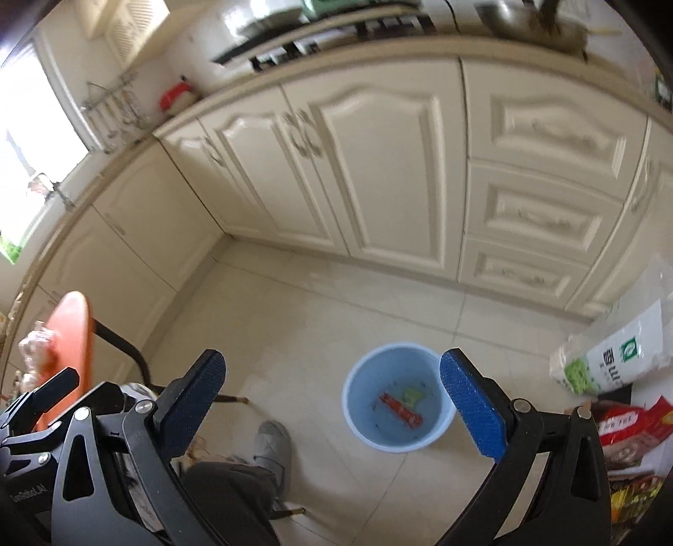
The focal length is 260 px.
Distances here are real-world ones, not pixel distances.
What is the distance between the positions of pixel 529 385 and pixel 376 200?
749mm

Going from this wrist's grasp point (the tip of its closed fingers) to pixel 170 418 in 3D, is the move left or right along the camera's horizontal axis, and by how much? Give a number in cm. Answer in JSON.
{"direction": "left", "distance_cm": 5.1}

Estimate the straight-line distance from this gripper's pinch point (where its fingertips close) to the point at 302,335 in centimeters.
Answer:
82.5

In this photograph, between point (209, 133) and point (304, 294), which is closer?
point (209, 133)

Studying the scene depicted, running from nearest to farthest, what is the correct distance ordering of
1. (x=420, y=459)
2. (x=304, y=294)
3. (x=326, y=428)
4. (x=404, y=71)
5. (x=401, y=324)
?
(x=404, y=71)
(x=420, y=459)
(x=326, y=428)
(x=401, y=324)
(x=304, y=294)

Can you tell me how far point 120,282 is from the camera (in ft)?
2.904

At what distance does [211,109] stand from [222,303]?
84.2cm

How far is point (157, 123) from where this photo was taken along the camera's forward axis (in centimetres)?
115.1

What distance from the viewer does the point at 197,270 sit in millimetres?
1247

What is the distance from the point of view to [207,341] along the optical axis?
103.9cm

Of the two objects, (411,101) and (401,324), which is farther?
(401,324)

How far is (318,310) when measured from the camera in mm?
969

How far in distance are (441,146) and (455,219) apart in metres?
0.207

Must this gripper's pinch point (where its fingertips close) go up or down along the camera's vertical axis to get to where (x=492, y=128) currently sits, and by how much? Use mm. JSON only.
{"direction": "up", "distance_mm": 310}

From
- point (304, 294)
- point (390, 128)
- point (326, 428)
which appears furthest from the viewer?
point (304, 294)

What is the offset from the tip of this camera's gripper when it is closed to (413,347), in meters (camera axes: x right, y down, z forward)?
(0.185, 0.126, 0.419)

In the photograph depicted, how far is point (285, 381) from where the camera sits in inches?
32.95

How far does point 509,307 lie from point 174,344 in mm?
1462

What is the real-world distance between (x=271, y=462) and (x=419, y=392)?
472 mm

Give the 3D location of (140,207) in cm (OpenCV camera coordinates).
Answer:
(-84.7, -30.3, 89.9)

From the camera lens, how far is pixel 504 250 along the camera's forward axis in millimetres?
572

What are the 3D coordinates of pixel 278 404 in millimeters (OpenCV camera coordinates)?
(-176, 438, 791)

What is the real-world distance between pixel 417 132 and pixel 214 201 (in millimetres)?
980

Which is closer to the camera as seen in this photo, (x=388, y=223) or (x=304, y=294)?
(x=388, y=223)

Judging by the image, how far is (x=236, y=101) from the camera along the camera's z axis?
56.3cm

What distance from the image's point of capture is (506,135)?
347 millimetres

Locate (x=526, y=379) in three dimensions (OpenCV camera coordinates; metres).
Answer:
(0.619, 0.327, 0.594)
